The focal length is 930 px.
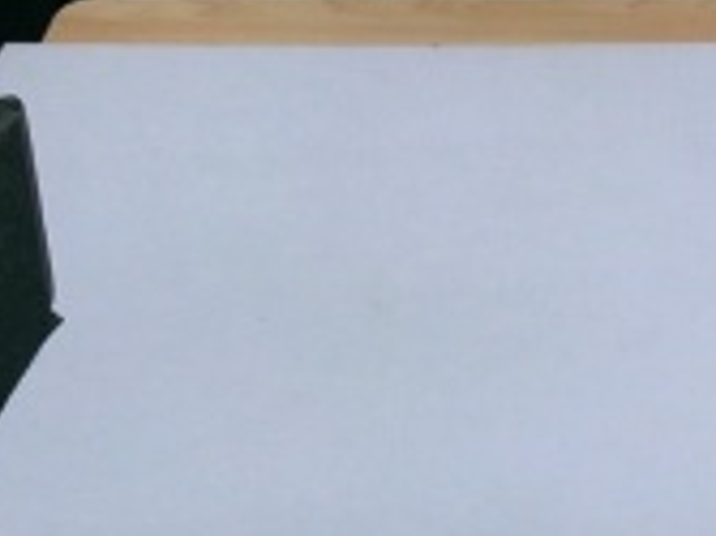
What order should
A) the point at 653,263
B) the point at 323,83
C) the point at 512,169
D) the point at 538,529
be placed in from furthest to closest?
the point at 323,83 > the point at 512,169 > the point at 653,263 > the point at 538,529

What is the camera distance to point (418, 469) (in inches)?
10.15

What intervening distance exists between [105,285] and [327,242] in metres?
0.077

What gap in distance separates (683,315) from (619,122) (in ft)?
0.404

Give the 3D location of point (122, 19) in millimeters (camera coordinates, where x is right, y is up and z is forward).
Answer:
(-134, 142, 525)

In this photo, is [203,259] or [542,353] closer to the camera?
[542,353]

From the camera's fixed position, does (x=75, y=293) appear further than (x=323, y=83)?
No

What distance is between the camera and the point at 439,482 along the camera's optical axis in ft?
0.835

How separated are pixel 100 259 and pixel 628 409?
0.595 ft

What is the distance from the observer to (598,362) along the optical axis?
28.9cm

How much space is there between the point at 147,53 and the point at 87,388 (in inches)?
8.62

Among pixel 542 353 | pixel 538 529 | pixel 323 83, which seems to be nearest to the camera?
pixel 538 529

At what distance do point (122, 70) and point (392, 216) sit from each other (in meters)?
0.167

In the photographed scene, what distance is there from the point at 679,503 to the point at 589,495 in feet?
0.077

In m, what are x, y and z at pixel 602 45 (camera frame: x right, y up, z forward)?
(0.124, 0.113, 0.458)

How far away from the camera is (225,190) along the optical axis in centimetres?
35.8

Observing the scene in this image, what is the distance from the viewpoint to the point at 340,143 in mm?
385

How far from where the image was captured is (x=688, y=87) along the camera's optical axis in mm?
424

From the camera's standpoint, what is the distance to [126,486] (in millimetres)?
255

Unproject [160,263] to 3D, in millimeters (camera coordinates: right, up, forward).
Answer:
(-67, 2, 325)

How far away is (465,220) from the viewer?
1.128 ft

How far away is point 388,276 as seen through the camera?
32.0cm

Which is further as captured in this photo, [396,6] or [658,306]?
[396,6]
